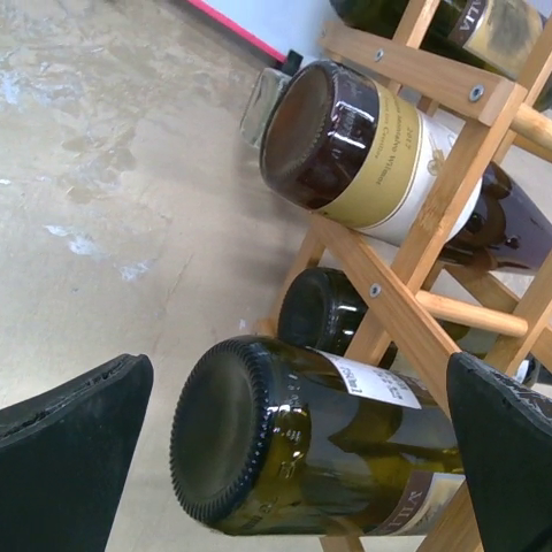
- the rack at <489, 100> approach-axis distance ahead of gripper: 12.0 cm
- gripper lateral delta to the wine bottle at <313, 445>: 0.5 cm right
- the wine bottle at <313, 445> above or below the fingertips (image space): below
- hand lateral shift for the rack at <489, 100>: 8.0 cm right
